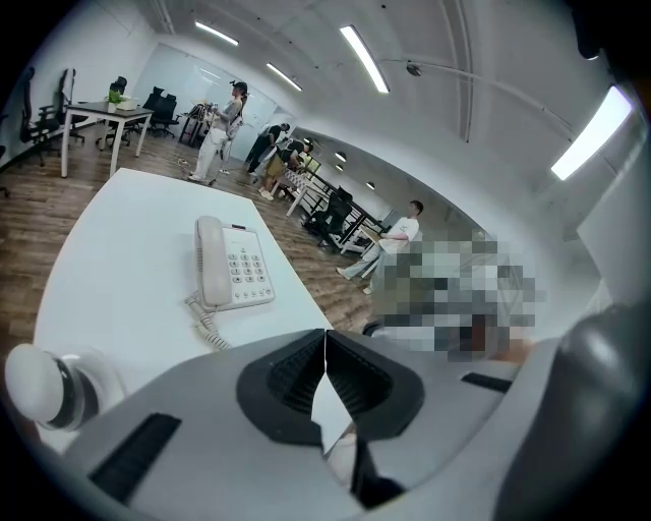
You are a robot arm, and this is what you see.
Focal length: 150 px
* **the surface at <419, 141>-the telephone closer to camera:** the telephone
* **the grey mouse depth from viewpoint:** not in the image
